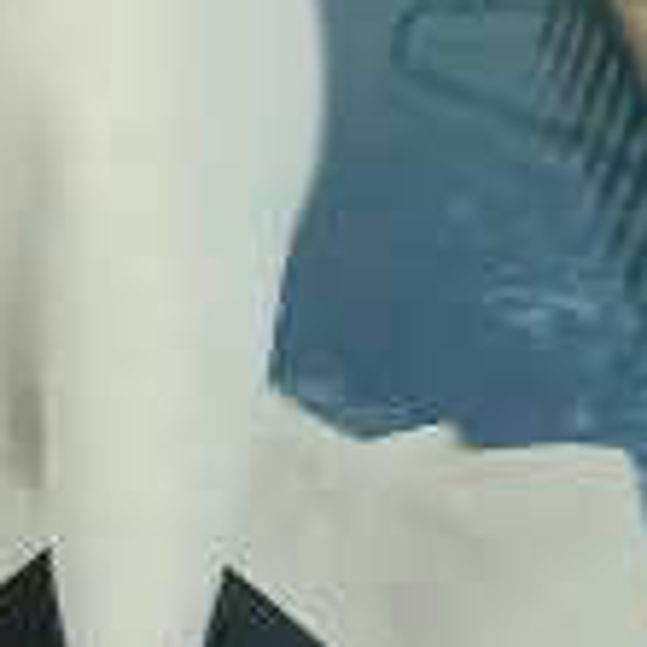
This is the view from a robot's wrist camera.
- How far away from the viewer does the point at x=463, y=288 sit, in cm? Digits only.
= 62.0
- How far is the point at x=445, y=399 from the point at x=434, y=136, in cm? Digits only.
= 19.6
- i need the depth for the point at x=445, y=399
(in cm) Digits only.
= 56.3
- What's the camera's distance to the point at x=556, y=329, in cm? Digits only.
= 60.5
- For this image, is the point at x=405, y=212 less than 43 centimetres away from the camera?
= nope
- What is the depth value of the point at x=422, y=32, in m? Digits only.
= 0.795
